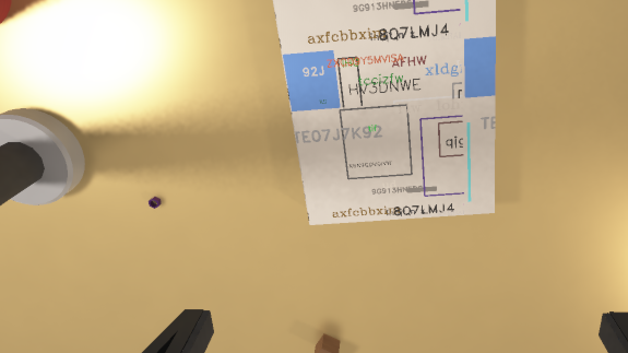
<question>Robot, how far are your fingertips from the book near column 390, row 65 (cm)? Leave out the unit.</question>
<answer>26.7</answer>
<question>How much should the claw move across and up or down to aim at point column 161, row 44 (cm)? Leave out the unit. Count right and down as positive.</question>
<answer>(-19.6, -1.8)</answer>
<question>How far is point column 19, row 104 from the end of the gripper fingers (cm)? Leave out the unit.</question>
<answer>44.1</answer>
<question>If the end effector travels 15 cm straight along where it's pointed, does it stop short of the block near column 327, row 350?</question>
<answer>Yes</answer>
